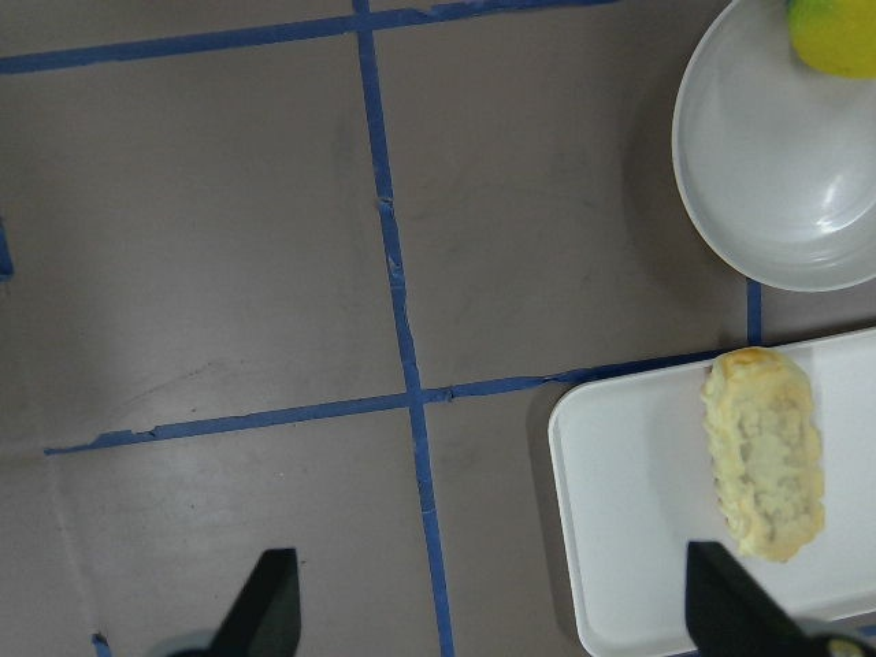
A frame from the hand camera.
Suppose the planner flips the frame vertically. Which side, left or right, holds the bowl @ 774,136?
1. right 2. left
1.
If this photo were flipped horizontally, would the lemon appear on the right or left side of the gripper?
1. right 2. left
2.
